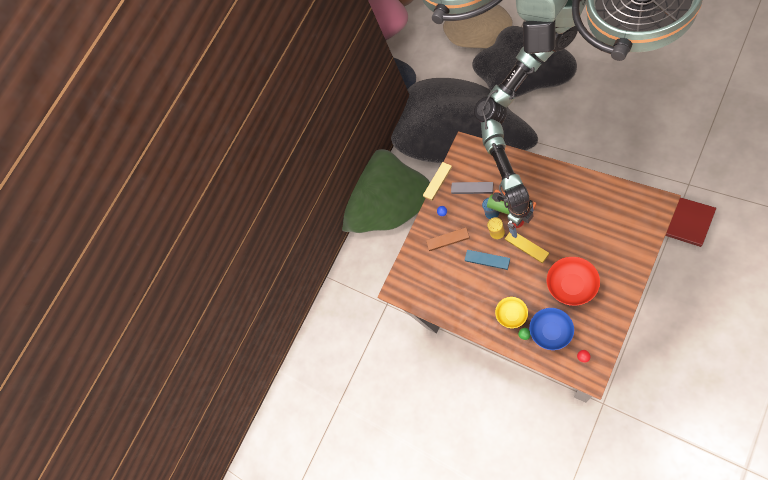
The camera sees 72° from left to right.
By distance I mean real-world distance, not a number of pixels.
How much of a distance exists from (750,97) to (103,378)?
330.1 centimetres

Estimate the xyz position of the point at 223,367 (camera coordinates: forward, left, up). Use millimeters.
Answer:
(2571, 778, -618)

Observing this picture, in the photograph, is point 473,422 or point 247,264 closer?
point 247,264

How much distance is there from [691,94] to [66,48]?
2.911 m

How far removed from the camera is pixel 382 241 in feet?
10.258

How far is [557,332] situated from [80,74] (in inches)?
67.99

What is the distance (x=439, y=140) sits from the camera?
10.066ft

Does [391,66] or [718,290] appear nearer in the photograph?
[718,290]

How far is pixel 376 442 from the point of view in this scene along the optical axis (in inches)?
108.58

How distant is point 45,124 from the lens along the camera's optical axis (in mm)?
1457

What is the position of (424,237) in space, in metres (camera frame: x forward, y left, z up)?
(2.186, -0.167, 0.010)

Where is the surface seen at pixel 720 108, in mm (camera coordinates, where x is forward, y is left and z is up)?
(2797, -1773, 693)

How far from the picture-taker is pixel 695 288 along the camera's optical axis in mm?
2552

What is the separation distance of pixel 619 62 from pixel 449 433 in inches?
89.55

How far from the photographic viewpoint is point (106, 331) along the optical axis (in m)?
1.884

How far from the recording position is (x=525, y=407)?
8.536ft

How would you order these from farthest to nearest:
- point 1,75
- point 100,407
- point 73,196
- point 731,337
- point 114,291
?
point 731,337
point 100,407
point 114,291
point 73,196
point 1,75

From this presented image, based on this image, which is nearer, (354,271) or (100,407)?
(100,407)

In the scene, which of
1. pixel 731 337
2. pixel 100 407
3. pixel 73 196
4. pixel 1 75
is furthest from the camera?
pixel 731 337

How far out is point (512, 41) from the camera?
3.122 m

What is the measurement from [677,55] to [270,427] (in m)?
3.075

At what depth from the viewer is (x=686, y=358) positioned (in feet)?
8.092

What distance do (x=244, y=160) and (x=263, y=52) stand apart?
0.434m
